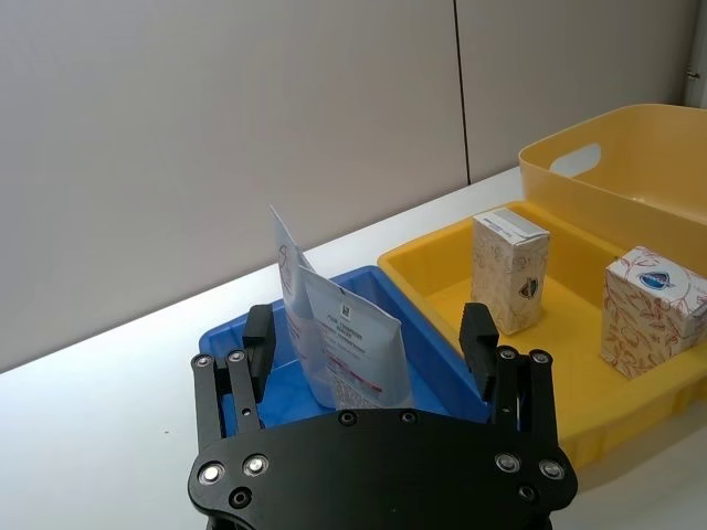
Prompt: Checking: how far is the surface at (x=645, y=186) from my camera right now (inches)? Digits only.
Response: 20.1

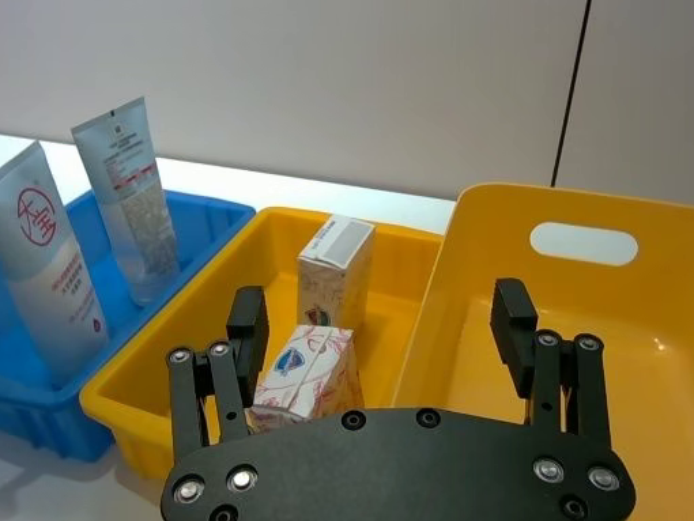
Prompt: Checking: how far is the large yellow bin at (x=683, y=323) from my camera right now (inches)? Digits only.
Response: 16.1

